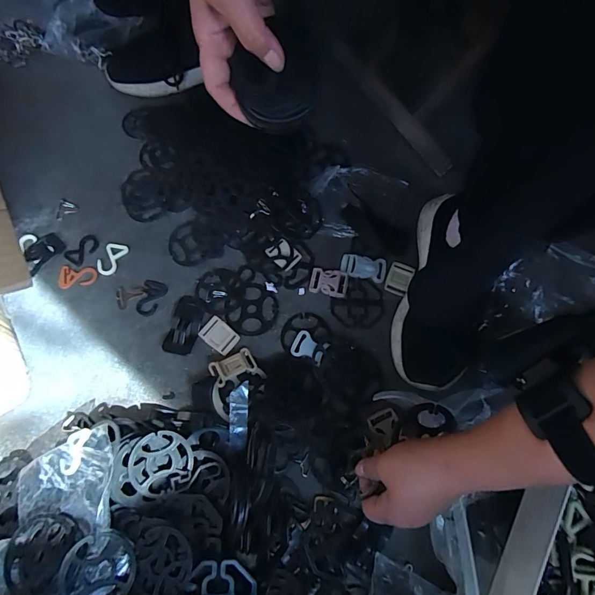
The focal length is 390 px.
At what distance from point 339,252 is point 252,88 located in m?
0.251

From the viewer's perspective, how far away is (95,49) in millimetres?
568

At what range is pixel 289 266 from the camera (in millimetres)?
489

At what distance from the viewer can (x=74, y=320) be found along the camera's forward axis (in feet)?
1.510

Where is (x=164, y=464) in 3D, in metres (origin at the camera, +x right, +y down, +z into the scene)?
(-0.130, 0.164, 0.380)

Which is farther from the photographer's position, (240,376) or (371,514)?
(240,376)

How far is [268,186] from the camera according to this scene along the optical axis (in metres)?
0.506

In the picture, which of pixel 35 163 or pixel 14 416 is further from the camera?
pixel 35 163

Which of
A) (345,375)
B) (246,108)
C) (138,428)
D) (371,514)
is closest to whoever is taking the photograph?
(246,108)

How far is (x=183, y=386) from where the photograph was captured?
0.440m

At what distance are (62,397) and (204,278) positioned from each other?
20.5 centimetres

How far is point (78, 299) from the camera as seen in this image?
0.470 meters

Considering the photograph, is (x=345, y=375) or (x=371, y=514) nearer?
(x=371, y=514)

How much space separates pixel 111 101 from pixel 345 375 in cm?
50.6

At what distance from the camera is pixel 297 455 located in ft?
1.376

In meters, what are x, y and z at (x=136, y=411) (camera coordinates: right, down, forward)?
(-0.177, 0.125, 0.426)

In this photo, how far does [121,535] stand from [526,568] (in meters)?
0.352

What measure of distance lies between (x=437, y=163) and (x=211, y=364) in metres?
0.405

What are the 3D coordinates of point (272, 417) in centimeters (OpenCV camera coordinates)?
(-2.6, 12.7, 41.0)

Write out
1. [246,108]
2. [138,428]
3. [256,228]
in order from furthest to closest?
[256,228], [138,428], [246,108]

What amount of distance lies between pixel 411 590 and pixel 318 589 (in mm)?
89

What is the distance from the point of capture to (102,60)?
56.9 centimetres

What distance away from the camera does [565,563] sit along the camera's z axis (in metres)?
0.331
